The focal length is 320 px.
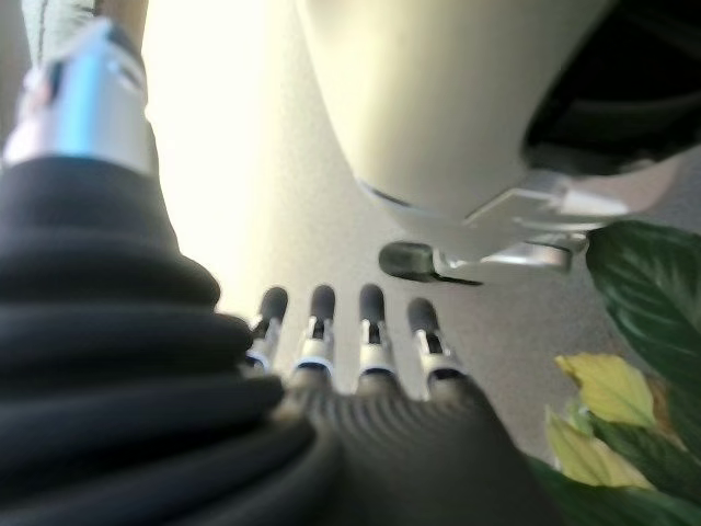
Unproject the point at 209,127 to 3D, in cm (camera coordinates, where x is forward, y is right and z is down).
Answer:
(66.3, -23.6, -27.9)

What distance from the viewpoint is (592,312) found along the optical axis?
1.749ft

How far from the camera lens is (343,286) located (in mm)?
626

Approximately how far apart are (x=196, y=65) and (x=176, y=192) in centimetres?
26.0

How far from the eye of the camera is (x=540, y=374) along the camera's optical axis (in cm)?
54.5

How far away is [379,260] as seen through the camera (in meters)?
0.612

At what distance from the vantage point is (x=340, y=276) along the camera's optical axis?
2.057 feet

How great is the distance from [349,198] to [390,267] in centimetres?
15.3

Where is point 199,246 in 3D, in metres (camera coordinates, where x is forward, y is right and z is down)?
(0.661, -0.255, -0.037)

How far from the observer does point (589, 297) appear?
1.767 ft

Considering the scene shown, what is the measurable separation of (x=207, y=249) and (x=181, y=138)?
0.232 metres

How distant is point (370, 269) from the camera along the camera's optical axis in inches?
24.34

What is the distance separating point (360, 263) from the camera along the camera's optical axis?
0.622m

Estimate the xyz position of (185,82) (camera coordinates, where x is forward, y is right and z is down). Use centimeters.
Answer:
(65.8, -28.4, -36.8)

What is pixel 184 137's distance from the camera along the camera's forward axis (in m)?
0.662
